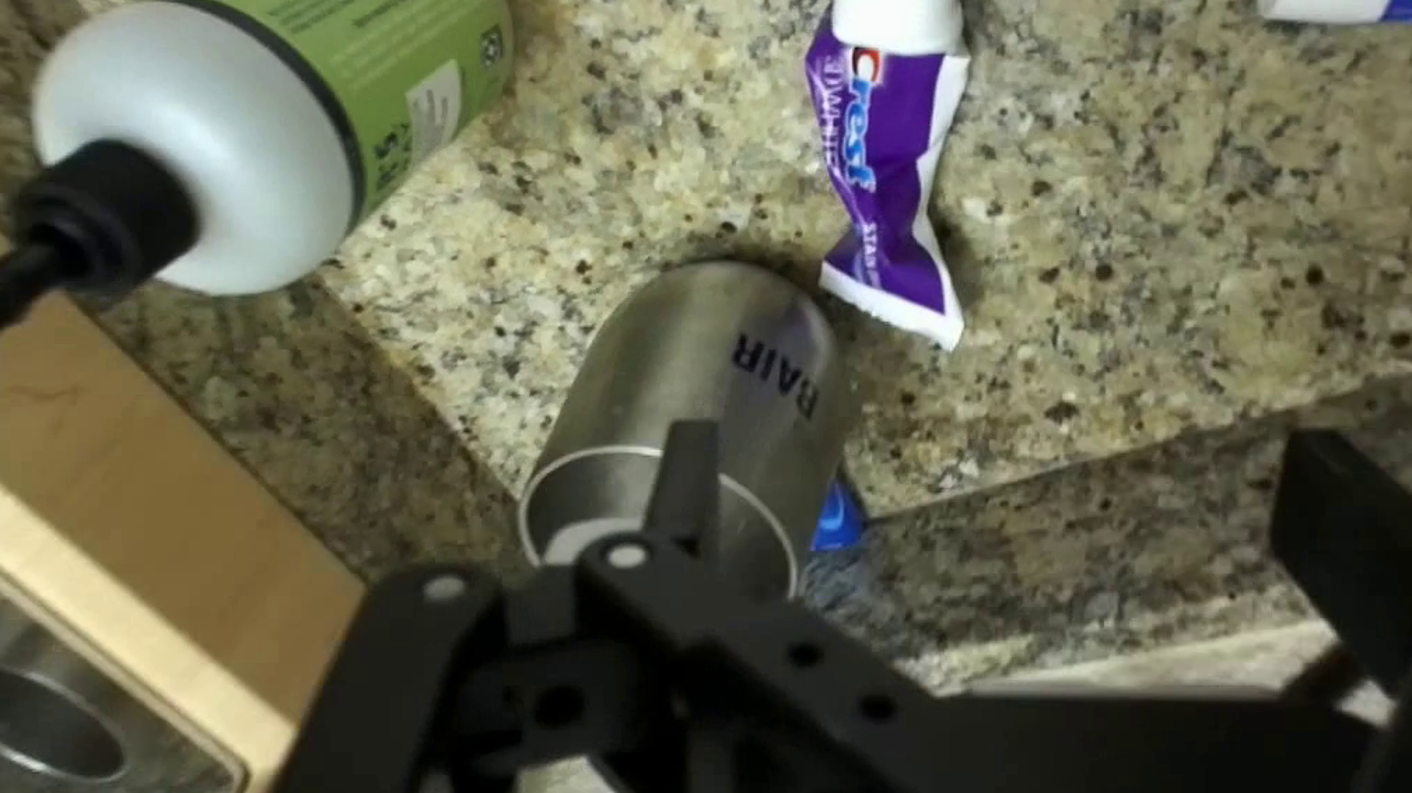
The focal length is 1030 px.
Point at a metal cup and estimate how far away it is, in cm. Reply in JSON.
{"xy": [718, 379], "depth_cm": 28.1}
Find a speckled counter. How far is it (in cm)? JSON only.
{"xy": [1180, 267], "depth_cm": 32.1}
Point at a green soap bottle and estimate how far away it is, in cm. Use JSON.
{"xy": [326, 87], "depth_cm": 22.5}
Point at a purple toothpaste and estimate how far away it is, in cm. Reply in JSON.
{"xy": [886, 172], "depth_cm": 30.4}
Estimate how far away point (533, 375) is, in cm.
39.9
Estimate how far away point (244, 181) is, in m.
0.215
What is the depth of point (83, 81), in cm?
20.7
